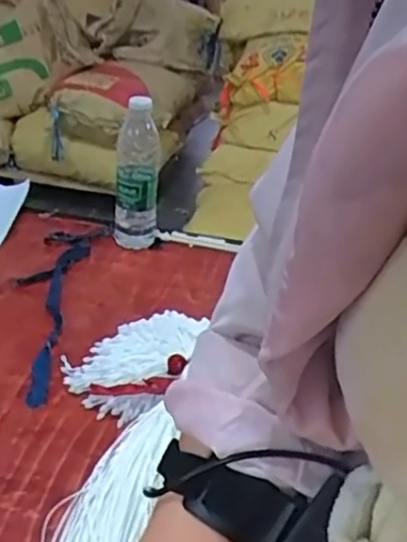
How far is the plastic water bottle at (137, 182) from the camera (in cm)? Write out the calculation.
Edges: (141, 95), (135, 250)
Actual size: about 21.9 cm
Size in pixels = sqrt((141 - 135)^2 + (250 - 95)^2) = 155 px
Focal length: about 660 px
Distance from the camera = focal length * actual size / size in pixels = 660 * 21.9 / 155 = 93.3 cm
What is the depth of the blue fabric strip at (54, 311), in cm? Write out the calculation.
Edges: (75, 242), (28, 405)
Actual size: about 20.7 cm
Size in pixels = sqrt((75 - 28)^2 + (405 - 242)^2) = 170 px
Distance from the camera = focal length * actual size / size in pixels = 660 * 20.7 / 170 = 80.4 cm
